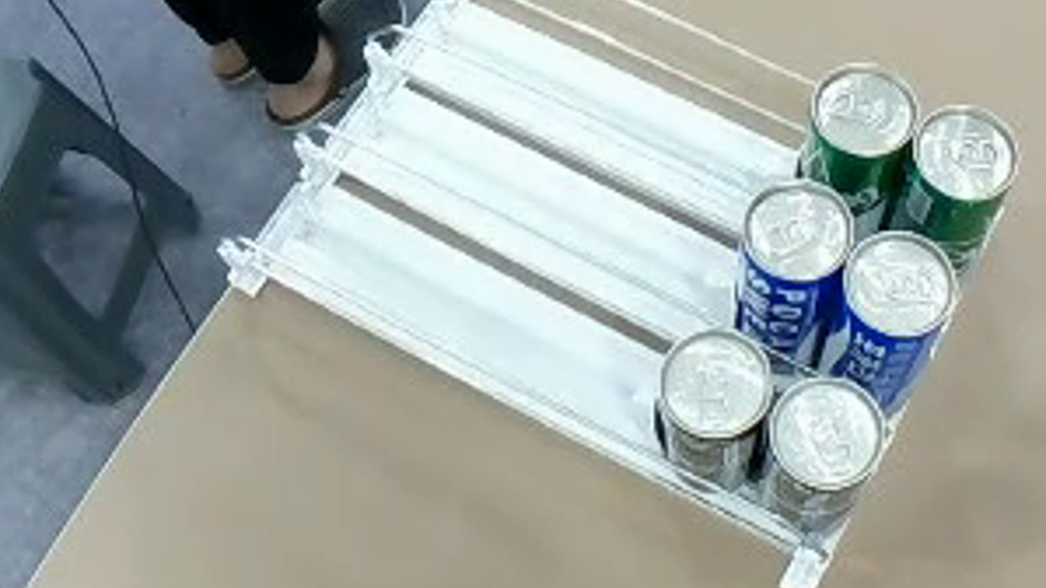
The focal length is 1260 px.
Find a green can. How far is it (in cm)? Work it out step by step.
Location: (967, 148)
Edge pixels: (910, 163), (1003, 203)
Size in the image = sqrt((1003 - 910)^2 + (203 - 163)^2) = 101 px
True size: about 4.8 cm
Depth = focal length * true size / size in the image = 1260 * 4.8 / 101 = 59.9 cm
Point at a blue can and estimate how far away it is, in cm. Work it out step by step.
Location: (795, 232)
Edge pixels: (743, 264), (836, 281)
Size in the image = sqrt((836 - 743)^2 + (281 - 264)^2) = 95 px
True size: about 4.2 cm
Depth = focal length * true size / size in the image = 1260 * 4.2 / 95 = 55.7 cm
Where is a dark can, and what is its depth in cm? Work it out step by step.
Location: (711, 400)
Edge pixels: (659, 391), (760, 419)
Size in the image = sqrt((760 - 659)^2 + (419 - 391)^2) = 105 px
True size: about 4.7 cm
Depth = focal length * true size / size in the image = 1260 * 4.7 / 105 = 56.4 cm
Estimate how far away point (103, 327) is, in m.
1.55
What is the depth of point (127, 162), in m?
1.51
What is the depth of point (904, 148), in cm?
59.5
